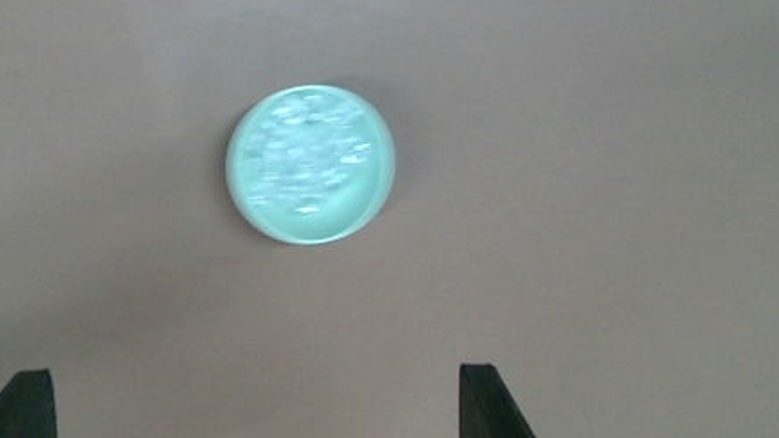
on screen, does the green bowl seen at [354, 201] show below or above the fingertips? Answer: above
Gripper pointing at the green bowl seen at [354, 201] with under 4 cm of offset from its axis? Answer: no
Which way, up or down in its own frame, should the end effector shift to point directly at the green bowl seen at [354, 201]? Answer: down
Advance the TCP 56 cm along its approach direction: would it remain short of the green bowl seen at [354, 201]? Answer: no
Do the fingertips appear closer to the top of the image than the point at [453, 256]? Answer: no
